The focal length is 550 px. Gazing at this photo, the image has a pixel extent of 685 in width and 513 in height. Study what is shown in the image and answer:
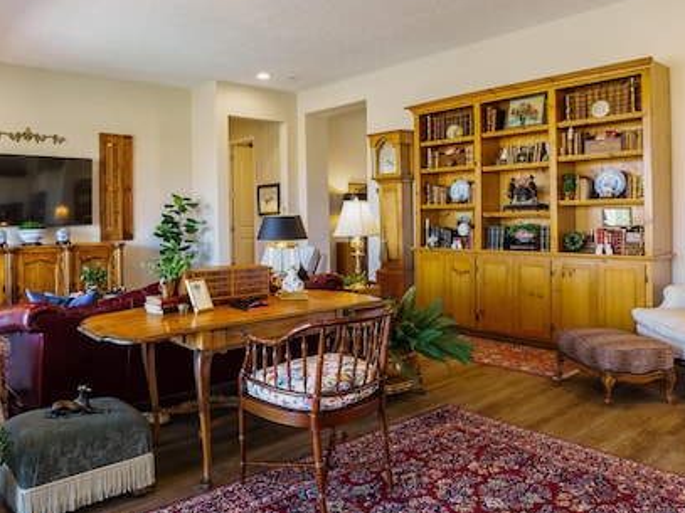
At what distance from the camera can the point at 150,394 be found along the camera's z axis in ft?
9.77

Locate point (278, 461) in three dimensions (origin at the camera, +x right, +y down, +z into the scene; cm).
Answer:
(-32, 101, 278)

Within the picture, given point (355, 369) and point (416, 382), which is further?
point (416, 382)

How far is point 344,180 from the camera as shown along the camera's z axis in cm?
953

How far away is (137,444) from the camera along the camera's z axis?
7.81 ft

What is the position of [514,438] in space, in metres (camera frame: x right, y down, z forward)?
(0.91, 0.97, 3.11)

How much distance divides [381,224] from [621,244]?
8.79 feet

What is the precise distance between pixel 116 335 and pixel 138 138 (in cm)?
535

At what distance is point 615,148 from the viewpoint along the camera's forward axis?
15.7 ft

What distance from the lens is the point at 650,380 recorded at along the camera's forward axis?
3.72 meters

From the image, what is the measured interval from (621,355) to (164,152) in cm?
582

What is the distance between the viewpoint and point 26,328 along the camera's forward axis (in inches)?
110

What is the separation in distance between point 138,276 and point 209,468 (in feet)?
16.4

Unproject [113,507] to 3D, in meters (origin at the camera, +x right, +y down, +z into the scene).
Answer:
(-0.98, 1.06, 2.33)

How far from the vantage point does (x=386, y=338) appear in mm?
2440

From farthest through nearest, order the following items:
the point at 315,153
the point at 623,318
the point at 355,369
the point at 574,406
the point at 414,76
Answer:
the point at 315,153
the point at 414,76
the point at 623,318
the point at 574,406
the point at 355,369

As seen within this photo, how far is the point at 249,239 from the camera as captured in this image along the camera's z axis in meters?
8.54

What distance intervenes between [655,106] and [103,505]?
4664mm

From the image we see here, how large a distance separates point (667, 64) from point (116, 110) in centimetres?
594

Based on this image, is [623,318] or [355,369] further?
[623,318]

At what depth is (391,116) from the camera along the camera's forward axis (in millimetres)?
6738

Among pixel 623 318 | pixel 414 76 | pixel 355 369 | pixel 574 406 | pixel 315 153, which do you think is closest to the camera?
pixel 355 369

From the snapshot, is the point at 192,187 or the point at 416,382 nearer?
the point at 416,382
